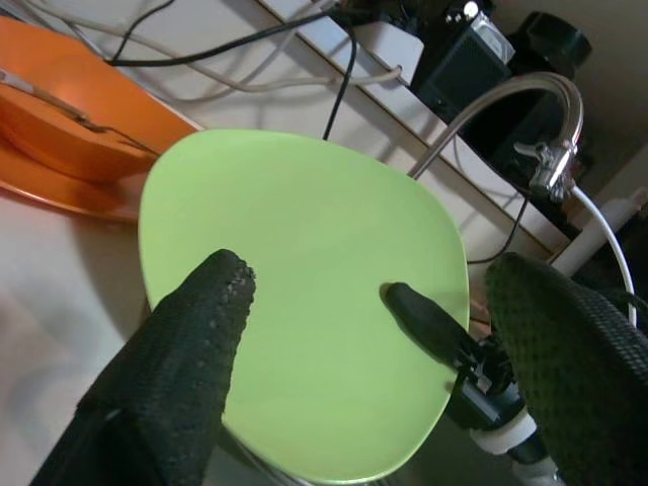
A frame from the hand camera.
Input: Compute the depth of pixel (530, 244) in camera coordinates. Answer in metres. Roughly is fine. Format: JSON
Output: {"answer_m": 0.68}
Input: I'd like to know the distance between pixel (32, 455) and pixel (255, 79). Answer in metres. Roughly is fine. Format: JSON
Output: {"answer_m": 0.46}
Input: Could you check which is nearer to the camera, pixel (390, 59) or pixel (68, 384)? Format: JSON
Output: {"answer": "pixel (68, 384)"}
Input: Farther one, pixel (32, 455) or pixel (147, 155)? Format: JSON
Output: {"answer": "pixel (147, 155)"}
Input: How far into the scene is pixel (255, 79), counting from the camera? Answer in metres. Roughly is fine. Format: JSON
Output: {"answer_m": 0.51}
Input: Compute the depth of pixel (392, 150) in camera coordinates. Answer in metres. Roughly is fine. Format: JSON
Output: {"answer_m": 0.61}
Input: Pixel (530, 244) is how far from pixel (390, 59)? Answer in metres. Roughly is fine. Format: JSON
Output: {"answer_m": 0.40}
